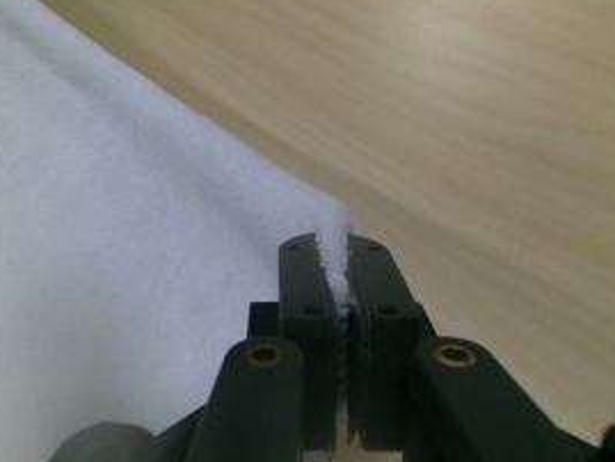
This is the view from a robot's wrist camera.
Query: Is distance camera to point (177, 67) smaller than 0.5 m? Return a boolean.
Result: true
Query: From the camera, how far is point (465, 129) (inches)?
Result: 8.5 in
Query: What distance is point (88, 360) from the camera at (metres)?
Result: 0.182 m
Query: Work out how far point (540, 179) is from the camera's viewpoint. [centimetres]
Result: 19.6 cm
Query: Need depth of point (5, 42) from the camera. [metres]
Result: 0.271 m
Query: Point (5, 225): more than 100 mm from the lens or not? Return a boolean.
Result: true
